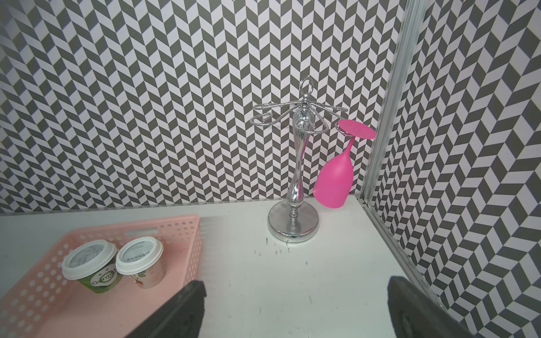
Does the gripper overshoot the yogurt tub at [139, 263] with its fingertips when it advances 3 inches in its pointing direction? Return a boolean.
false
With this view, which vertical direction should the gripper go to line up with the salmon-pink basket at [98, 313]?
down
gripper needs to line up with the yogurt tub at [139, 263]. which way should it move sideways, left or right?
left
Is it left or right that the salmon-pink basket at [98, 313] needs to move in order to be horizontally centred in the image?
right
